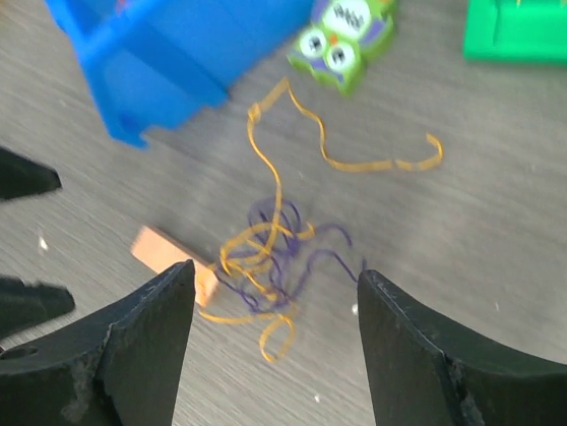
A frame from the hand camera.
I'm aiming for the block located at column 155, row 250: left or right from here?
left
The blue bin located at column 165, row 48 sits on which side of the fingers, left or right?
left
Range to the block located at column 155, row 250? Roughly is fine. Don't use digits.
thirteen inches
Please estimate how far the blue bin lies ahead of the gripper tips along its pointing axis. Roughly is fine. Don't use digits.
six inches
